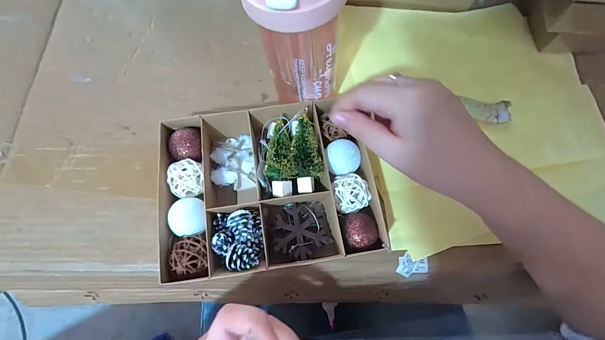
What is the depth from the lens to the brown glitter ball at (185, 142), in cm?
32.3
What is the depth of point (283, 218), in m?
0.277
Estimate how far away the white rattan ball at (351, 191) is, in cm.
30.6
